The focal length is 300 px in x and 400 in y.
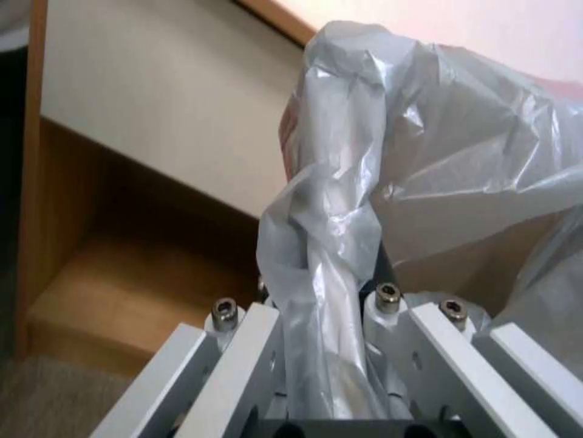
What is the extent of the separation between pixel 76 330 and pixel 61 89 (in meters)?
0.242

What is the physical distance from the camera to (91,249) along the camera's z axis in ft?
1.529

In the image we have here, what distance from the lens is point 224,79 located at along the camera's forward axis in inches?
10.80

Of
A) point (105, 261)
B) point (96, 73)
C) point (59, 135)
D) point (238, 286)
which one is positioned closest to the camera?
point (96, 73)

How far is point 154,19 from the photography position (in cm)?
25.1

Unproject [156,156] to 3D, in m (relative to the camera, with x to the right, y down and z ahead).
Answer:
(-0.135, -0.046, 0.295)

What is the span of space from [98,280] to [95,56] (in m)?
0.278

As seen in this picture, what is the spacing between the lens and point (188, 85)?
0.273 metres

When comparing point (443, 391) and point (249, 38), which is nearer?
point (443, 391)

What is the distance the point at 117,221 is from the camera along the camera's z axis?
0.531 metres

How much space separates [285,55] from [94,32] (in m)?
0.164

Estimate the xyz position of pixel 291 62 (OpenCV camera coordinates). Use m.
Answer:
(0.000, -0.108, 0.274)

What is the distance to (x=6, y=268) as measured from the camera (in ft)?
1.456

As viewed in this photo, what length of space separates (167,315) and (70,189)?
7.30 inches

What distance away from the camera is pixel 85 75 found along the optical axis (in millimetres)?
262

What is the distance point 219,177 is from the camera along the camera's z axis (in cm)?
31.0

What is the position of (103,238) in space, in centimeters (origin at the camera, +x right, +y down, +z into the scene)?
(-31.5, 2.6, 49.1)

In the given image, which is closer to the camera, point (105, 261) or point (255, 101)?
point (255, 101)

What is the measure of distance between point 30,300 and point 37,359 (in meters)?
0.073

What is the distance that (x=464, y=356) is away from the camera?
0.070 meters

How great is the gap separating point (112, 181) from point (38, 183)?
0.228 m

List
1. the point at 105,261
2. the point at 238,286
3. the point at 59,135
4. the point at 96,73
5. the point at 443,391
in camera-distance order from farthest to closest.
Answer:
the point at 238,286
the point at 105,261
the point at 59,135
the point at 96,73
the point at 443,391

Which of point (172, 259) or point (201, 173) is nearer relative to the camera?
point (201, 173)
